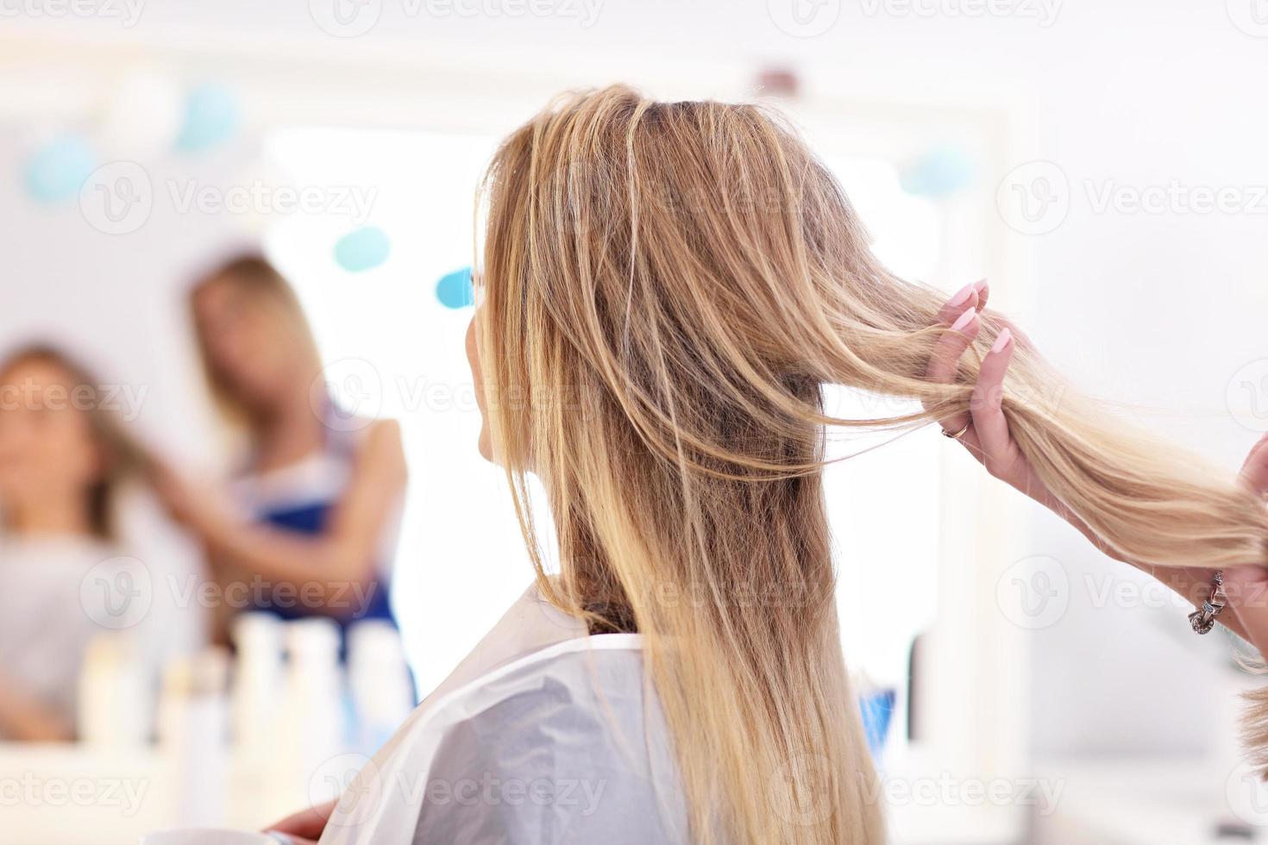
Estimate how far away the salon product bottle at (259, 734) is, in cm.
325.5
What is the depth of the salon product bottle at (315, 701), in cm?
325.8
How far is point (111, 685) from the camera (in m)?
3.249
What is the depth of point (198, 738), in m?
3.212
